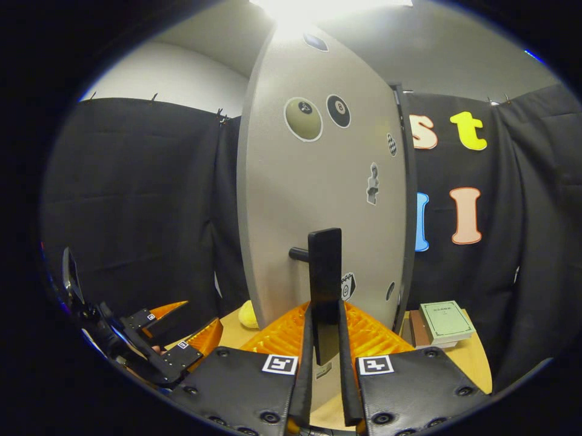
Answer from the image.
Q1. From where the camera stands, is the spot at pixel (265,320) or the spot at pixel (176,143) closer?
1) the spot at pixel (176,143)
2) the spot at pixel (265,320)
A1. 2)

Q2. How far is the spot at pixel (176,143) to the spot at pixel (365,336)?
1) 49 inches
2) 100 inches
A2. 1)

Q3. i need the depth for the spot at pixel (268,152)
1) 5 inches
2) 3 inches
A3. 1)

Q4. Which is nearest the camera out of the spot at pixel (263,297) and the spot at pixel (170,252)?
1) the spot at pixel (263,297)
2) the spot at pixel (170,252)
A4. 1)

Q5. the spot at pixel (365,336) vs the spot at pixel (470,332), which is further away
1) the spot at pixel (470,332)
2) the spot at pixel (365,336)
A5. 1)

